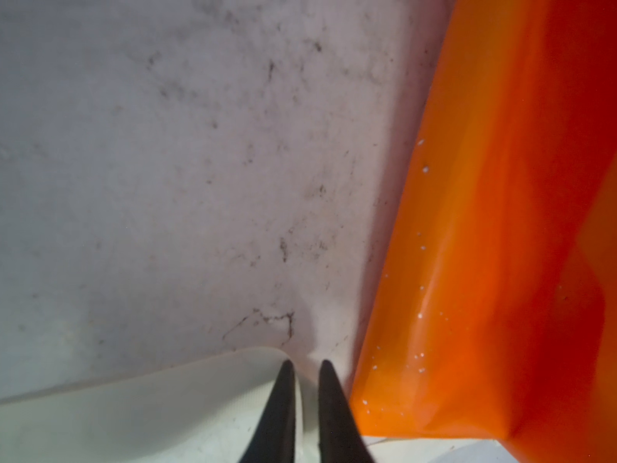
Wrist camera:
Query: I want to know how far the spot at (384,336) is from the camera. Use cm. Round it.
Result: Roughly 10 centimeters
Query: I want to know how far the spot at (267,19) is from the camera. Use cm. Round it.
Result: Roughly 7 centimeters
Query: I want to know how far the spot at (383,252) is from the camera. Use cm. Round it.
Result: Roughly 11 centimeters
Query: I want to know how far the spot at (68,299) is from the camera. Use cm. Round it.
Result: Roughly 7 centimeters
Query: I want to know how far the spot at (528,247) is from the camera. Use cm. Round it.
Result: Roughly 11 centimeters
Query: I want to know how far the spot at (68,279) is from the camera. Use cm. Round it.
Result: Roughly 6 centimeters
